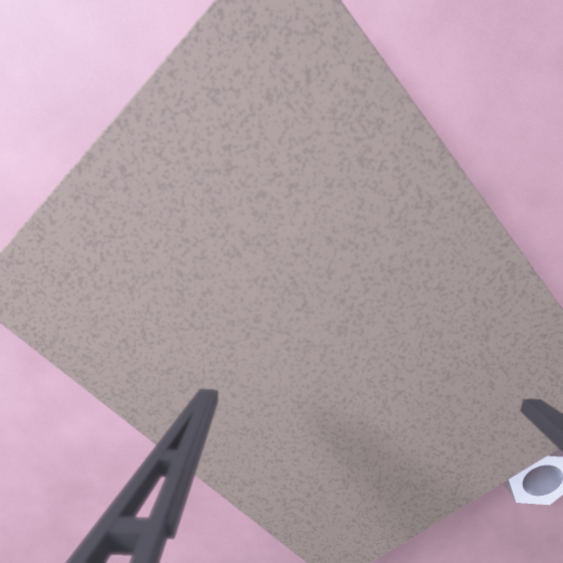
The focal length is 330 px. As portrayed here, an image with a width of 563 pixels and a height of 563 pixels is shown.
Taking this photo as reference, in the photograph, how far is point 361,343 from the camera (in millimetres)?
130

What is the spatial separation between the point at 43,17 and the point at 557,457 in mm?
304

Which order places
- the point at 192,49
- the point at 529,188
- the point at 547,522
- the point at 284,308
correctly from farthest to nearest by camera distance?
the point at 547,522 → the point at 529,188 → the point at 284,308 → the point at 192,49

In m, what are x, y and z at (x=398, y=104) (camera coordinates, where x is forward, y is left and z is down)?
(0.105, -0.037, -0.057)

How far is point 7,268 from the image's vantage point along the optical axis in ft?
0.396

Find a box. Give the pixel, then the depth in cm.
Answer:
(294, 285), 12.3 cm

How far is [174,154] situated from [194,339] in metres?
0.068

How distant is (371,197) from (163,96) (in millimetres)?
75

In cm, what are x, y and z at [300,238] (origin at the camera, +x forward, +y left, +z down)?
(11.8, -0.7, -1.5)

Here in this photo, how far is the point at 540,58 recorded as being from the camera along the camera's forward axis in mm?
131

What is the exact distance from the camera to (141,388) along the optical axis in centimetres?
13.6

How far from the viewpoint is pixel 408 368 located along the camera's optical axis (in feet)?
0.438

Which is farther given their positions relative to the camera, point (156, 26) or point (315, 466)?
point (315, 466)

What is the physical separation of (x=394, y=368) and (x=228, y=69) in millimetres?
123

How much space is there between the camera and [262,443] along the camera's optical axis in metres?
0.144

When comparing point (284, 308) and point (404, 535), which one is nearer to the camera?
point (284, 308)

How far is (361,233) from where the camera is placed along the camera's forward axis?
0.385 ft

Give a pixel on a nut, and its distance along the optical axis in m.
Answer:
(539, 482), 0.182 m

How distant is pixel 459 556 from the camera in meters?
0.213
